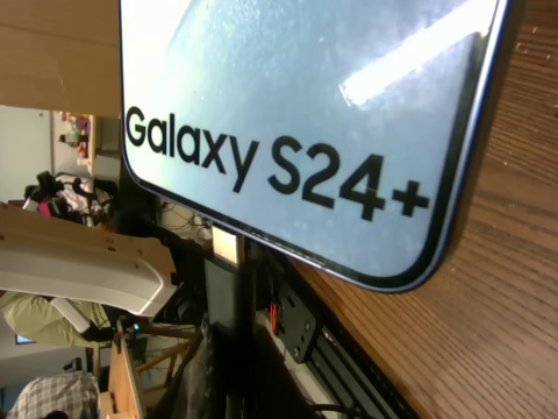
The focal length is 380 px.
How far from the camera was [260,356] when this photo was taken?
7.8cm

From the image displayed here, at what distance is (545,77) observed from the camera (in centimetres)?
23.6

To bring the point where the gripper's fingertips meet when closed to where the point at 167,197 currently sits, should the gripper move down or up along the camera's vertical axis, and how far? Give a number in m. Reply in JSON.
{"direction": "up", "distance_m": 0.037}

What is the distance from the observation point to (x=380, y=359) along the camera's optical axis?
348 millimetres

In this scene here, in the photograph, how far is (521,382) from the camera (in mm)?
251

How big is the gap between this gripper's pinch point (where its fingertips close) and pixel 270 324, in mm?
384

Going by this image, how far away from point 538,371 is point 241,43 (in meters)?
0.275

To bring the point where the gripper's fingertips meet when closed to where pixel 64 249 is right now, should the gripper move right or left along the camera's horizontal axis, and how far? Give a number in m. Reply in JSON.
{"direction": "left", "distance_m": 0.161}

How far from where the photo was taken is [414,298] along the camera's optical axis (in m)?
0.317

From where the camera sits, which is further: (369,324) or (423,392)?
(369,324)

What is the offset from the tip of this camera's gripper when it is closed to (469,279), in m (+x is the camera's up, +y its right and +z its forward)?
(-0.015, 0.142, 0.184)

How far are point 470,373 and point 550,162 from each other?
151mm

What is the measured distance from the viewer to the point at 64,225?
11.81 inches

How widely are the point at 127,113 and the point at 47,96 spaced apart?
2.536ft

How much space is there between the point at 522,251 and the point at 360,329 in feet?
0.546

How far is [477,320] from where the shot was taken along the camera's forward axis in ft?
0.898

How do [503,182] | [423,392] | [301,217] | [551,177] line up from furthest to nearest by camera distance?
[423,392] > [503,182] > [551,177] > [301,217]

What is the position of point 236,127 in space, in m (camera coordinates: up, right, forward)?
(0.014, -0.007, 0.063)

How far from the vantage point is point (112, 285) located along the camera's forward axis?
1.043 ft

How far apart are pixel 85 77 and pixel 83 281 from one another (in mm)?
583

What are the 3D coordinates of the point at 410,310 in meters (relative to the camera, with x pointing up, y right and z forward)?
(-0.082, 0.107, 0.320)

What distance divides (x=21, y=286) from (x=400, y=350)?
313mm

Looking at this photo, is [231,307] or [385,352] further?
[385,352]

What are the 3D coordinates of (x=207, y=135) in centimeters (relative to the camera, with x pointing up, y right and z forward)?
(1.3, -1.3, 6.8)

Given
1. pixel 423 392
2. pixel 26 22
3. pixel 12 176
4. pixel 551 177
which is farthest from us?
pixel 12 176

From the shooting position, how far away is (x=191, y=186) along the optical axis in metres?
0.073
